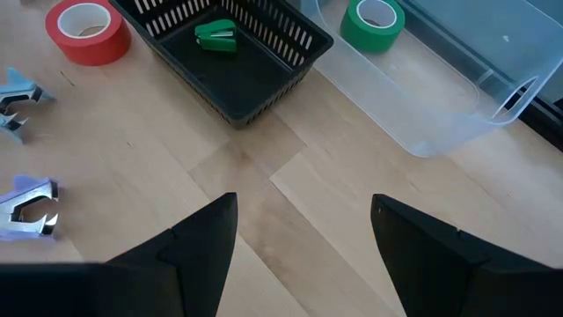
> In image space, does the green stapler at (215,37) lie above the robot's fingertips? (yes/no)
yes
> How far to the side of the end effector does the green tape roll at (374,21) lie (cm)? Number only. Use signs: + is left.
-9
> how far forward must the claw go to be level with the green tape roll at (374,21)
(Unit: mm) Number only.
238
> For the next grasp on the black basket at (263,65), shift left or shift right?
left
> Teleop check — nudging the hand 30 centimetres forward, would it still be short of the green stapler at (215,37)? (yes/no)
no
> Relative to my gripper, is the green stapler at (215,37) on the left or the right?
left
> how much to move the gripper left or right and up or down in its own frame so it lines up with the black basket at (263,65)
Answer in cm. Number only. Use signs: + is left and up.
3, 4
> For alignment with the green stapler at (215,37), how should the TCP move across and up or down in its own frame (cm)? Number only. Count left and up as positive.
7, 7
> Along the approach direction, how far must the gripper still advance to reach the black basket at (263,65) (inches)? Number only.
8
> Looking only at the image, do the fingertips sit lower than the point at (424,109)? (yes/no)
yes
